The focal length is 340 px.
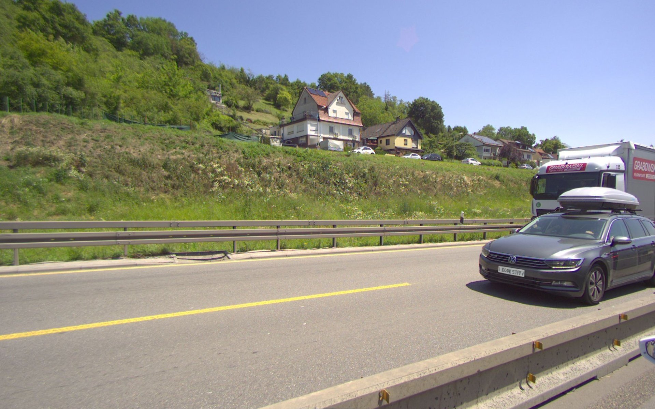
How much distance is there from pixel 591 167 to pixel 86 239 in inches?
654

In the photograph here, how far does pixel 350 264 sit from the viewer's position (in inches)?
313

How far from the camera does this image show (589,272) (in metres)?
5.67

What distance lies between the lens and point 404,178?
111 ft

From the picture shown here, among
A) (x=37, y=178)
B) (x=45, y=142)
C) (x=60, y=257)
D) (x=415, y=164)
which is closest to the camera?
(x=60, y=257)

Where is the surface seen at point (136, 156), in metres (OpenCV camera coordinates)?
(-11.13, -2.81, 19.32)

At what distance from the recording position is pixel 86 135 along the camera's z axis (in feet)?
63.7

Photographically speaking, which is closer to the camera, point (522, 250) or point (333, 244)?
point (522, 250)

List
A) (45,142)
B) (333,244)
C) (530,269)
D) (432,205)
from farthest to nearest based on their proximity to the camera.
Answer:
(432,205) → (45,142) → (333,244) → (530,269)

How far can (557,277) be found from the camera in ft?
19.3

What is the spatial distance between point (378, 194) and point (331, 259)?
817 inches

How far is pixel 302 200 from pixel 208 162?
22.1 ft

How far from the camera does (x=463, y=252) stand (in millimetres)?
10589

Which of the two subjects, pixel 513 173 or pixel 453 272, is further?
pixel 513 173

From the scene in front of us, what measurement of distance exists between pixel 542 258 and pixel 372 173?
24753mm

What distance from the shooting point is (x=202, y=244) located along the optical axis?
31.8 feet

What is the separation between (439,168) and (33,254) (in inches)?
1675

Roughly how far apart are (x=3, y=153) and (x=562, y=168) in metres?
25.2

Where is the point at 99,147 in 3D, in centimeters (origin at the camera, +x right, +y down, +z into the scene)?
(-1317, -326, 1914)

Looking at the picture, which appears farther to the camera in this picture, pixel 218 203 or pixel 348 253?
pixel 218 203

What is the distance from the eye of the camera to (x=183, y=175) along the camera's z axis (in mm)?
19934

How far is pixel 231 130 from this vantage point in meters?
44.9

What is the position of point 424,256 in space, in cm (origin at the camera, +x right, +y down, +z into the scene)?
(273, 138, 964)
